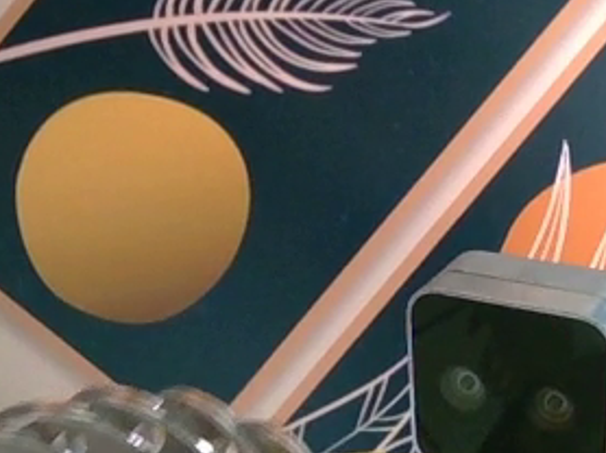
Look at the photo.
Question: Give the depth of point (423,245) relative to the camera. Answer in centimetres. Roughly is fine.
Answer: 66 centimetres.

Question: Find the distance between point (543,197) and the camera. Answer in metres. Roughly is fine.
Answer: 0.65 metres.

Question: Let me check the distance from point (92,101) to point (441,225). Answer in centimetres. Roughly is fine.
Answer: 28 centimetres.

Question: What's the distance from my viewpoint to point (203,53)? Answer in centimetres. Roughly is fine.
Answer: 65 centimetres.

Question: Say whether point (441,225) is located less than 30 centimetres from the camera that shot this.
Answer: No.

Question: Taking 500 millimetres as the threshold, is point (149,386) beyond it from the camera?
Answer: Yes.

